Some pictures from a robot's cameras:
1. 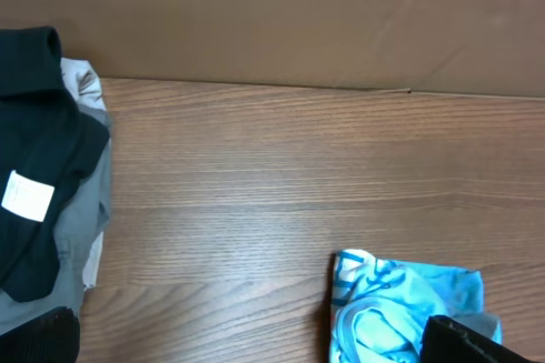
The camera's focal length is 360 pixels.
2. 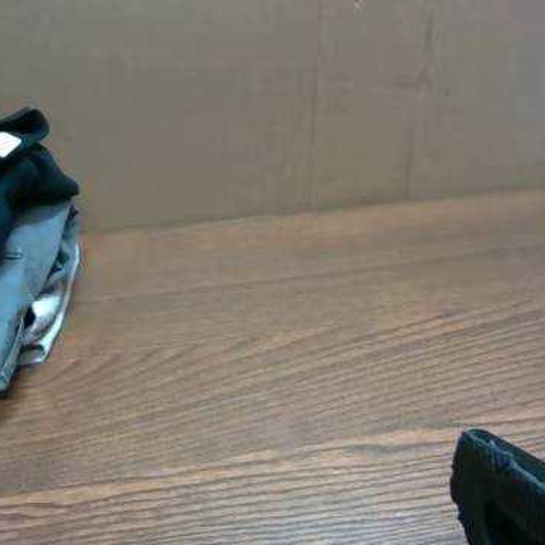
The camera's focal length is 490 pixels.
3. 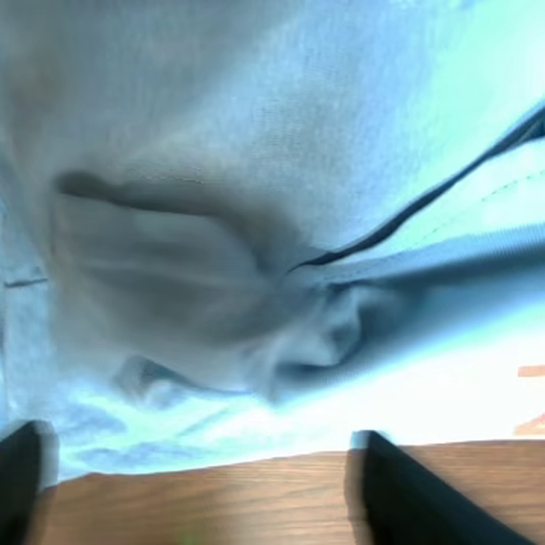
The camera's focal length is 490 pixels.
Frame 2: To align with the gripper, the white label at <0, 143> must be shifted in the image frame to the right.
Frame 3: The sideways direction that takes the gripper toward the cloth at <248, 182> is right.
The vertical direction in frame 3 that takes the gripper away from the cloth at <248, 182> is down.
